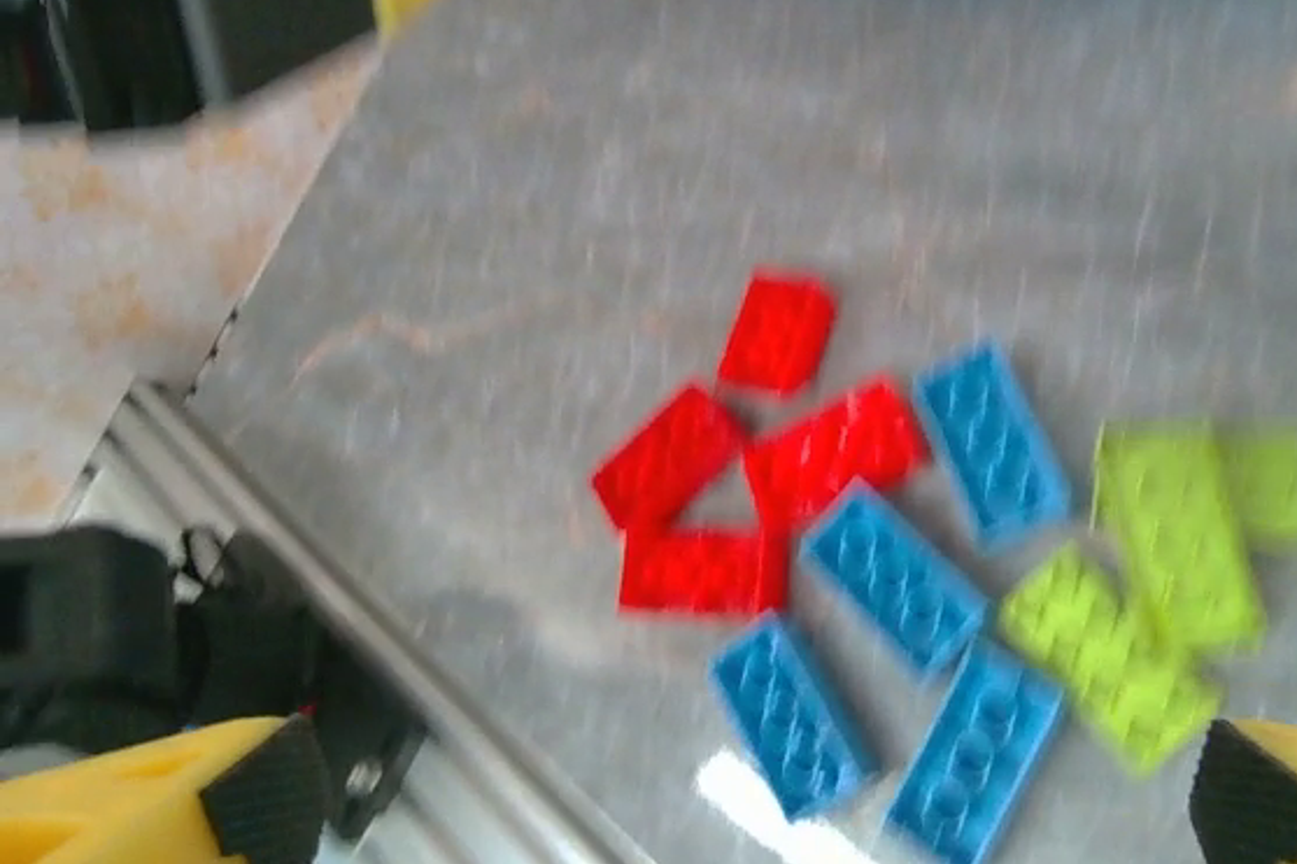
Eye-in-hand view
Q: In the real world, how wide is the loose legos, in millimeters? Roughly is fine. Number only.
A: 31
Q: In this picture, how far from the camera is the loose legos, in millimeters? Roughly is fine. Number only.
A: 308
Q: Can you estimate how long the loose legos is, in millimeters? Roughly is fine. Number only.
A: 63
